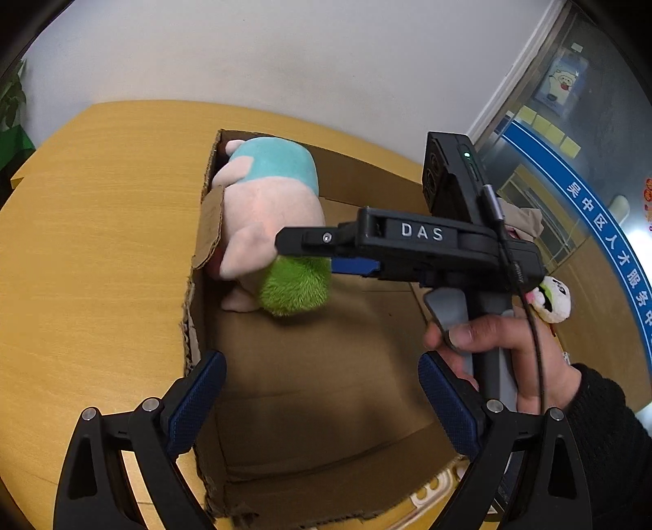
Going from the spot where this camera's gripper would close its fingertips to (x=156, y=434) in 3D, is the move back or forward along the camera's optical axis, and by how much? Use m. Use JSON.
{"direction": "back", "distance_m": 0.080}

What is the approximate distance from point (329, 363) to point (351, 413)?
50mm

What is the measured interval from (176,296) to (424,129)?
942mm

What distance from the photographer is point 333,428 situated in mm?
178

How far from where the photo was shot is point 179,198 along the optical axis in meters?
0.262

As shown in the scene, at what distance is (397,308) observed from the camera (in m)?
0.293

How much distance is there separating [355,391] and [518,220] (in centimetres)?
67.0

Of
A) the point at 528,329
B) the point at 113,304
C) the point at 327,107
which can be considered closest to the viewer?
the point at 528,329

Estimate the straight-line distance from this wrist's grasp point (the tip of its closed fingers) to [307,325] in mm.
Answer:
98

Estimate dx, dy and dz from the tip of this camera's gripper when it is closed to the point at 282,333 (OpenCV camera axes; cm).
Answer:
(-3.5, 1.1, 8.1)

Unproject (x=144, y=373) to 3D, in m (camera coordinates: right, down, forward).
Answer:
(-0.136, 0.071, 0.146)

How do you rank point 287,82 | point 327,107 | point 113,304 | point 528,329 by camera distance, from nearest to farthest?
point 528,329, point 113,304, point 287,82, point 327,107

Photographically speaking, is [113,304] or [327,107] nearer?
[113,304]

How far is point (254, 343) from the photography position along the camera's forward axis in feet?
0.642

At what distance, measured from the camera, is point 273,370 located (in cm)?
18.9

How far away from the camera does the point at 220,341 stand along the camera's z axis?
0.605ft

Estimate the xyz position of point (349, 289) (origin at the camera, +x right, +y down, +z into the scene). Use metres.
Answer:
(0.030, 0.010, 0.277)

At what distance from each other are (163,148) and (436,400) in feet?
1.531

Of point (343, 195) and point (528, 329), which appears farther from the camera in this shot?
point (343, 195)

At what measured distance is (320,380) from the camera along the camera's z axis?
201mm

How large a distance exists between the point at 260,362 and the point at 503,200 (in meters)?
0.805

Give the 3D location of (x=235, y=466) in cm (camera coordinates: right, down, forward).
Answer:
(-6.1, 12.9, 13.2)

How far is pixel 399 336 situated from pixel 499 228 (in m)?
0.180

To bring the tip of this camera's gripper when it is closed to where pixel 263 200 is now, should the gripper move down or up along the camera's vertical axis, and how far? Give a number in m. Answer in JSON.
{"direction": "up", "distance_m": 0.093}

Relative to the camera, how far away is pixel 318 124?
2.189ft

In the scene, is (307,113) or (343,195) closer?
(343,195)

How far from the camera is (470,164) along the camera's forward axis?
14.5 centimetres
